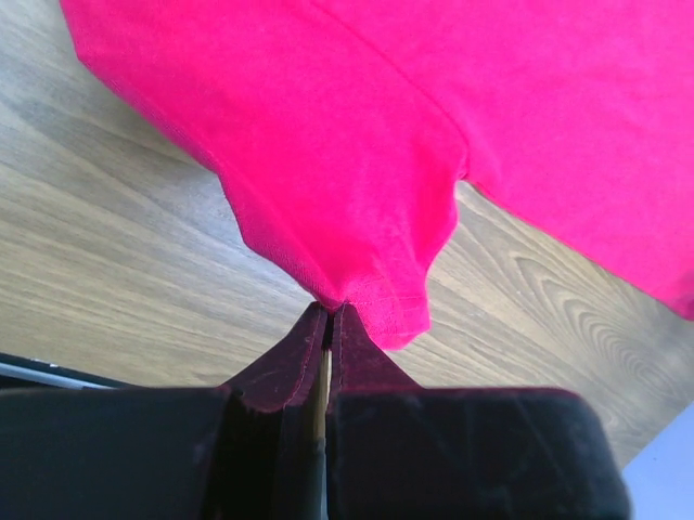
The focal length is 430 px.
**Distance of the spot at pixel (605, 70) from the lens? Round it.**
25 cm

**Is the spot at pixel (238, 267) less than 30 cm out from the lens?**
yes

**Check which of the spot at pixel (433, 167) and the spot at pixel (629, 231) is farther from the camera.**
the spot at pixel (629, 231)

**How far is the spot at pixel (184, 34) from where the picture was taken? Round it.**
15 cm

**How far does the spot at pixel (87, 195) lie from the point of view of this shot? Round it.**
17 cm

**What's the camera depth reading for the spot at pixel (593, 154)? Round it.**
28 cm

